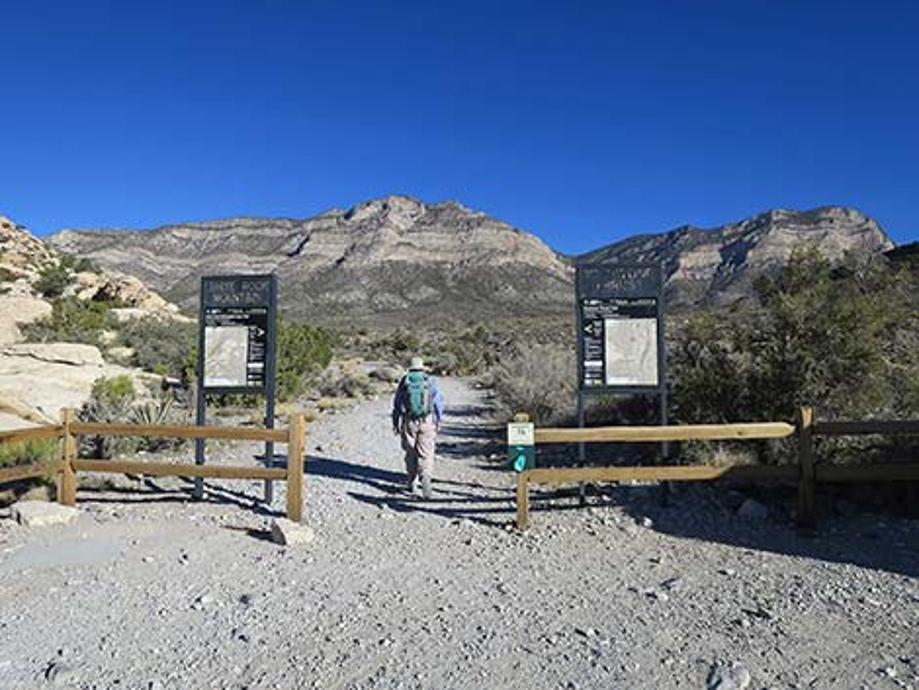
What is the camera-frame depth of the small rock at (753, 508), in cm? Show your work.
Edge pixels: (737, 510), (767, 513)
Real span parallel to the image plane ≈ 30.3 cm
Span in pixels = sqrt((767 - 737)^2 + (513 - 510)^2) = 30 px
Focal length ≈ 760 px
Distance = focal length * real span / span in pixels = 760 * 30.3 / 30 = 767.6 cm
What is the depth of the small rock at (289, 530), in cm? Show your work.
Edge pixels: (270, 524), (314, 538)
Real span parallel to the image plane ≈ 42.0 cm
Span in pixels = sqrt((314 - 270)^2 + (538 - 524)^2) = 46 px
Distance = focal length * real span / span in pixels = 760 * 42.0 / 46 = 693.9 cm
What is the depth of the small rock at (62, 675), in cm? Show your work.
Edge pixels: (44, 674), (75, 674)
Real span parallel to the image plane ≈ 17.0 cm
Span in pixels = 75 - 44 = 31 px
Distance = focal length * real span / span in pixels = 760 * 17.0 / 31 = 416.8 cm
